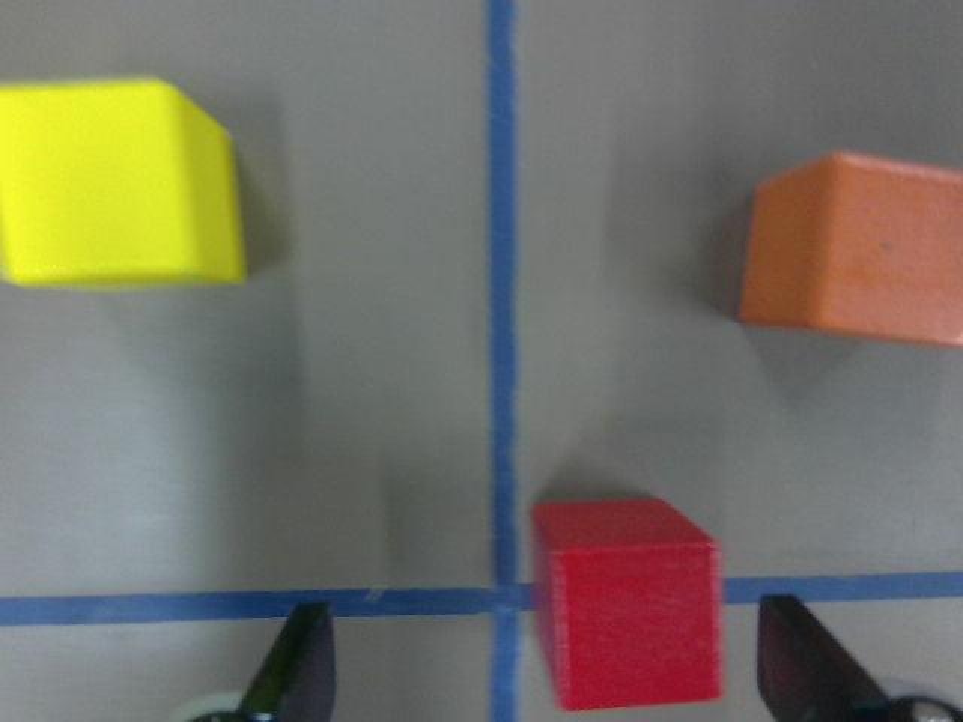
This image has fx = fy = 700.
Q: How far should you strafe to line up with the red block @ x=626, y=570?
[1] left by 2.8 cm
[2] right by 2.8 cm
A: 2
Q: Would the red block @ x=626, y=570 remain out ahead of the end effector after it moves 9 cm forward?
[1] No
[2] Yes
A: 1
